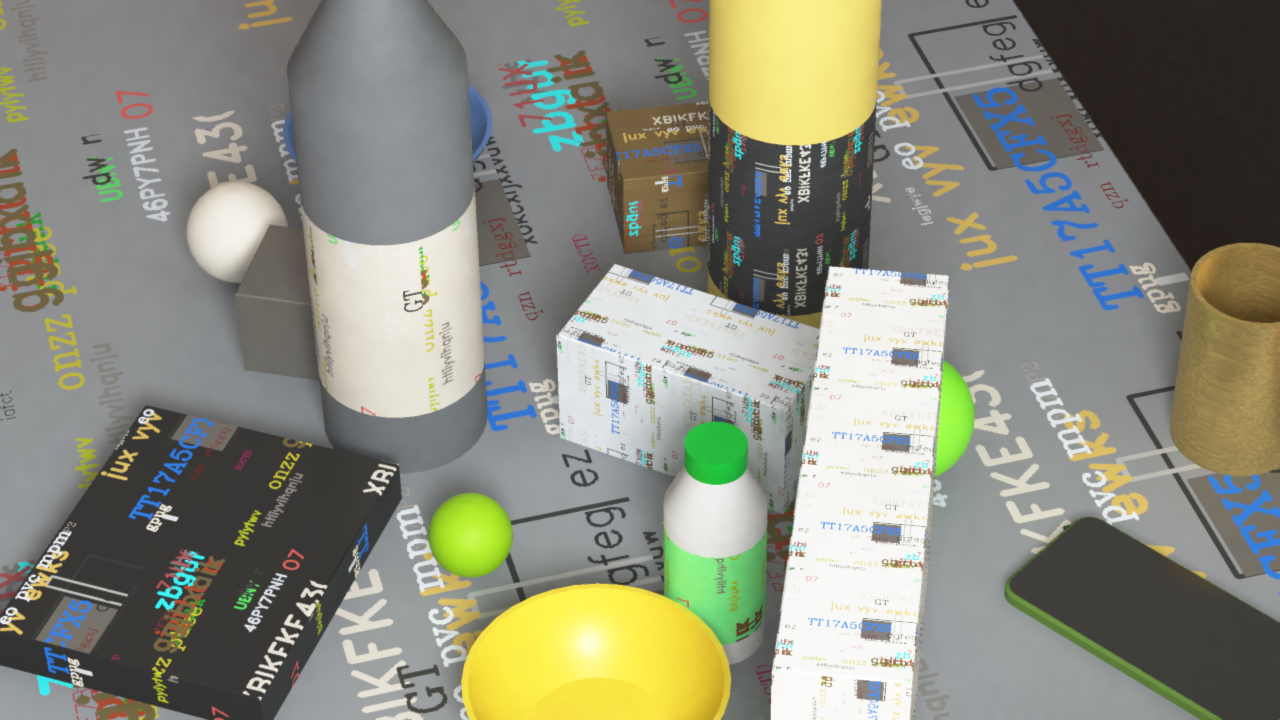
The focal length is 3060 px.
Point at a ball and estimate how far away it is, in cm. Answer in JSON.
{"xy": [231, 228], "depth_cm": 169.3}
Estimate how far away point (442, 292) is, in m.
1.543
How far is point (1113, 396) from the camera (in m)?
1.652
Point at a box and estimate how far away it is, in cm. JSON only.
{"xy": [864, 502], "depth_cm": 131.9}
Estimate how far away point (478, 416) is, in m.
1.622
